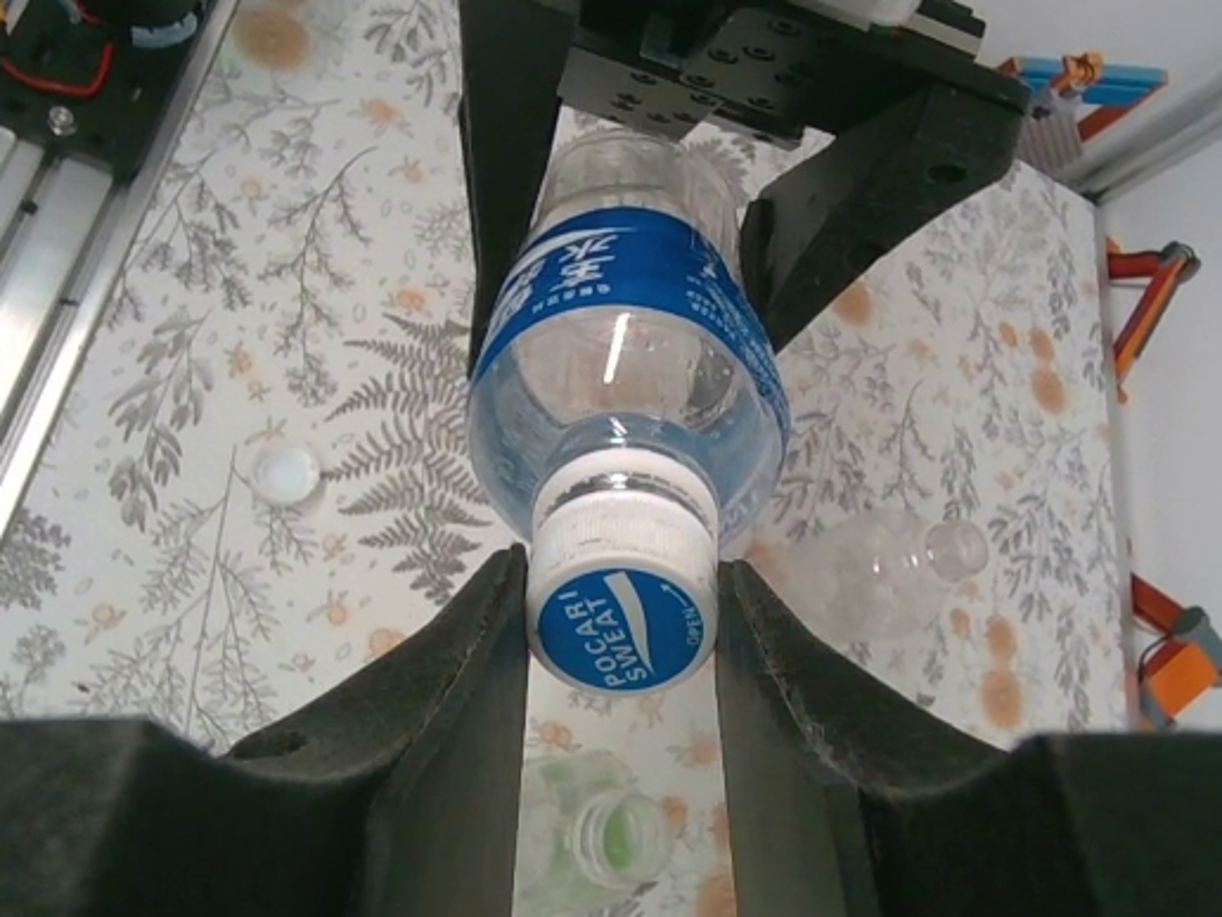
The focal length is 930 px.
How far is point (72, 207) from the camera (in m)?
0.437
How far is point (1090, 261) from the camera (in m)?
0.836
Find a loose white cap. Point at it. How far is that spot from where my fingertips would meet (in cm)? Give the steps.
Where the fingertips would meet: at (626, 580), depth ≈ 14.9 cm
Loose white cap: at (283, 467), depth ≈ 44.1 cm
Ahead = object depth − fingertip depth = 44.1 − 14.9 = 29.2 cm
Right of the fingertips ≈ -16.6 cm
Down from the fingertips ≈ -1.6 cm
Total distance = √(ahead² + right² + down²) = √(29.2² + (-16.6)² + (-1.6)²) = 33.6 cm
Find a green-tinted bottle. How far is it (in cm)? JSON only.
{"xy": [597, 832], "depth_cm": 31.1}
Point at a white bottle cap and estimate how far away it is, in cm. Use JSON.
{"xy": [621, 595], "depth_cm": 13.4}
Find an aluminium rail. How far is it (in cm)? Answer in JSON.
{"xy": [17, 299], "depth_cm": 41.4}
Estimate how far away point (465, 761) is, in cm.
8.9
